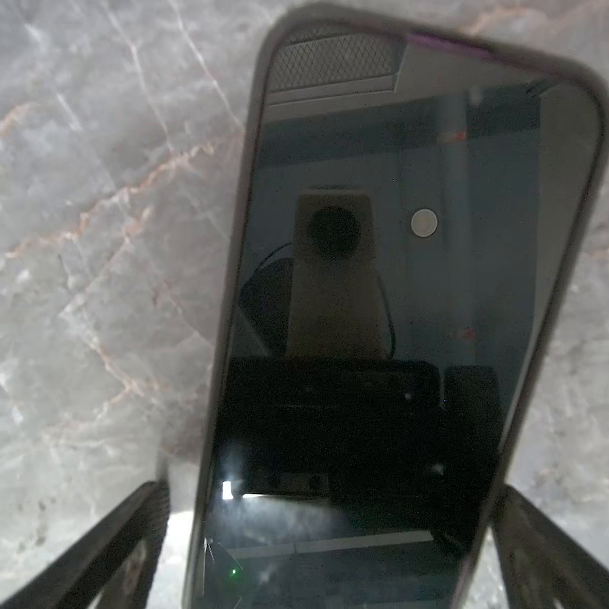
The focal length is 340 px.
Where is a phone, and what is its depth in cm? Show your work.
Location: (428, 180)
Edges: (224, 301), (543, 350)
Apparent size = √((543 − 224)² + (350 − 301)²) = 323 px
Actual size ≈ 8.3 cm
Distance from the camera = focal length × actual size / apparent size = 340 × 8.3 / 323 = 8.7 cm
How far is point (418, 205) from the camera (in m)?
0.083
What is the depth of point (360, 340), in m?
0.088
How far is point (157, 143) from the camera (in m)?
0.081
